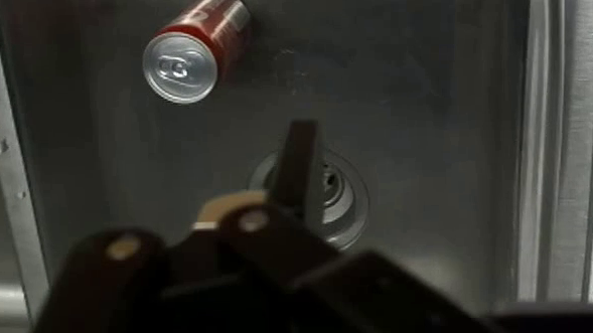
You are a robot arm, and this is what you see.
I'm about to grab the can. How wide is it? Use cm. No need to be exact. 5 centimeters
